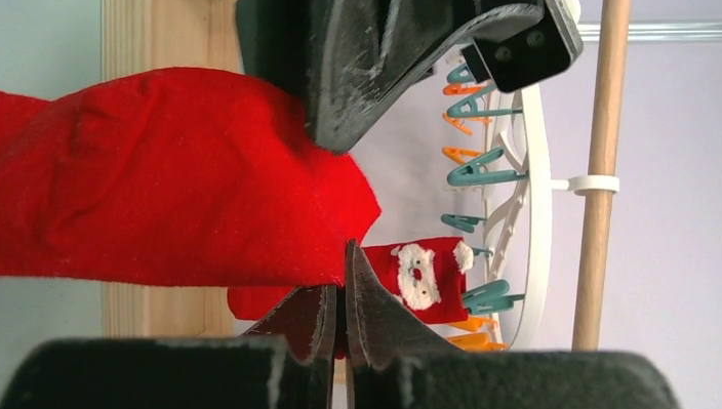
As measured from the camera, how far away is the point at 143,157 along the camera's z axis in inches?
5.29

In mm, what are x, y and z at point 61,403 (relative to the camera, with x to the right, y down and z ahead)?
(-21, 14, 30)

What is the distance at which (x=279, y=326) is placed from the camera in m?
0.08

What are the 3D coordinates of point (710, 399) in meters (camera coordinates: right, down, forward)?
(0.608, 0.340, 0.787)

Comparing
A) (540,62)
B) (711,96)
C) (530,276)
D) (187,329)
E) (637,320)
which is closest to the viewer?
(540,62)

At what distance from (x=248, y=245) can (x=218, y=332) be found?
25.88 inches

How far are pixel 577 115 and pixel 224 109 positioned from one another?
909 mm

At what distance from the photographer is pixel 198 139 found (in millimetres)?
135

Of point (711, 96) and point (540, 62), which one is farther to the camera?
point (711, 96)

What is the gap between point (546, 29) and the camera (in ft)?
0.70

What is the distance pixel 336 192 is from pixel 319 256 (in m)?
0.04

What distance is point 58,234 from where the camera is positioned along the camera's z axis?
12.6 centimetres

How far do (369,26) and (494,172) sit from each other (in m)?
0.27

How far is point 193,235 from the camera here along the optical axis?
0.12m

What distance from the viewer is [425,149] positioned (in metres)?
0.88

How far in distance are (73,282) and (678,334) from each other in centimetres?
96.2

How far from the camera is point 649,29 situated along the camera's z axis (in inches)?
36.41

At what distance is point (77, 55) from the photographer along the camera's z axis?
1.439ft

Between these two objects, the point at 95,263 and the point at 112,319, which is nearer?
the point at 95,263

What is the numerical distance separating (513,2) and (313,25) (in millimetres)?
92

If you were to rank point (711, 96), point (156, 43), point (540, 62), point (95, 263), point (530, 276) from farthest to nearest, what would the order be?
1. point (711, 96)
2. point (156, 43)
3. point (530, 276)
4. point (540, 62)
5. point (95, 263)

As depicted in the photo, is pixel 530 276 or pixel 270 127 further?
pixel 530 276

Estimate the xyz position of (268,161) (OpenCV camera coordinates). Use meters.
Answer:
(-0.028, -0.013, 0.132)
